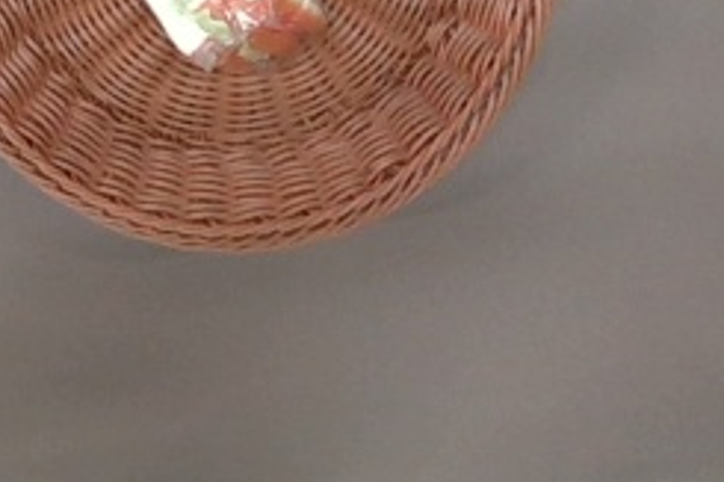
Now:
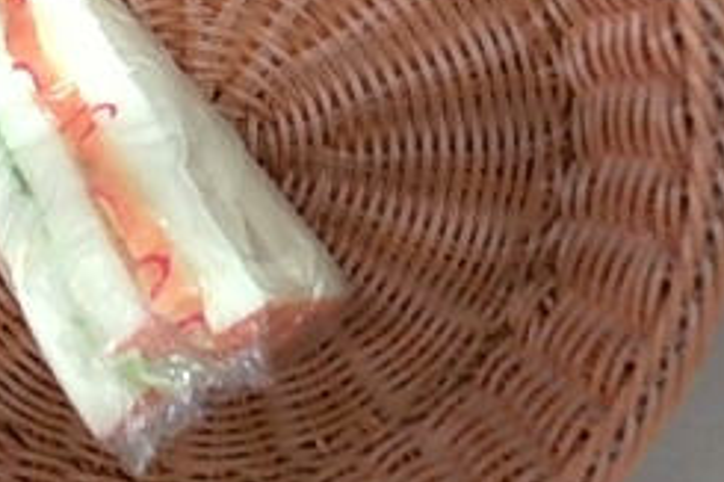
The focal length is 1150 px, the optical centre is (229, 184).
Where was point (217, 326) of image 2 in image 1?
out of view
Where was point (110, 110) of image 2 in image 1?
out of view
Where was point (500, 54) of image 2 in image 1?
out of view
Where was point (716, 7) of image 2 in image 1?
out of view
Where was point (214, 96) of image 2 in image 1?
out of view
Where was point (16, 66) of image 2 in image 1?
out of view
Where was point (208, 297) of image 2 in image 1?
out of view
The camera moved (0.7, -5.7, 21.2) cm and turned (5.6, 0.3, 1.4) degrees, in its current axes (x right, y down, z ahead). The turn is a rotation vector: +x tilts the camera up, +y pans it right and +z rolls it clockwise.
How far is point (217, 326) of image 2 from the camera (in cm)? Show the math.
Match in image 1: out of view, so can't triangulate
Depth by eye ≈ 23.1 cm
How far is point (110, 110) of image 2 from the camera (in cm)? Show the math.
Match in image 1: out of view, so can't triangulate
Depth by eye ≈ 25.8 cm
